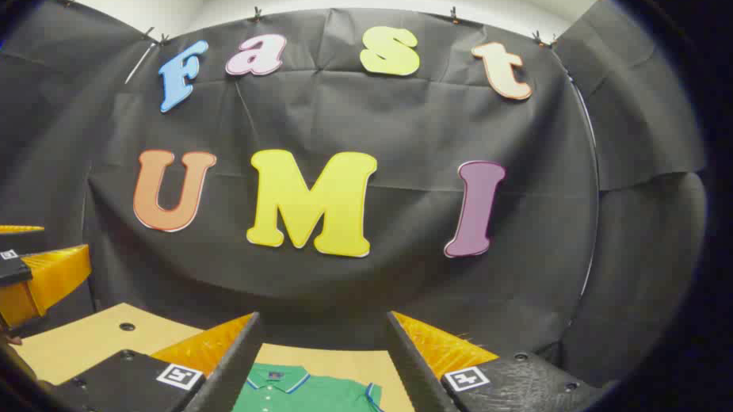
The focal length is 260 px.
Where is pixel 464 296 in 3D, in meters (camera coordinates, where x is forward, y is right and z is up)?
(0.707, 0.317, -0.315)

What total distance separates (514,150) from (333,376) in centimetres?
91.8

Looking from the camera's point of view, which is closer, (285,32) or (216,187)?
(216,187)

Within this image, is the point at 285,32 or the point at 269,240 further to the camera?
the point at 285,32

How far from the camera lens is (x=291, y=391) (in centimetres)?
40.2

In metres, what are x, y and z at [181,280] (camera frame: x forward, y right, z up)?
(0.622, -0.582, -0.281)

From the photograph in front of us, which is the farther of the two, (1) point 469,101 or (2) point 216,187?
(1) point 469,101

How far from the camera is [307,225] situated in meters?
0.680

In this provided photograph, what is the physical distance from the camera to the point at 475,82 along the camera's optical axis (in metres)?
0.770

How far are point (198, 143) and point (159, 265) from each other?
0.490 meters

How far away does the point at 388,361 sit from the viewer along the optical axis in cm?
61.7

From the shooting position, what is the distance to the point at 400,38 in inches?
30.86

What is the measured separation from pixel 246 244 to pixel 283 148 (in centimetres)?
34.0

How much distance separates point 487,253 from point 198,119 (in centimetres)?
107.3

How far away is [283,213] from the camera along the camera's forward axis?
681 mm

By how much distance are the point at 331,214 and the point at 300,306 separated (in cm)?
32.2

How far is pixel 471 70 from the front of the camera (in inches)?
30.53

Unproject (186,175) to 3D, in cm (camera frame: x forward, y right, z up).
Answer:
(64.7, -55.8, 11.1)

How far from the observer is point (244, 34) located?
29.89 inches

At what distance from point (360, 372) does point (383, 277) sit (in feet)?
1.040

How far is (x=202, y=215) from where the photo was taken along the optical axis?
650 millimetres
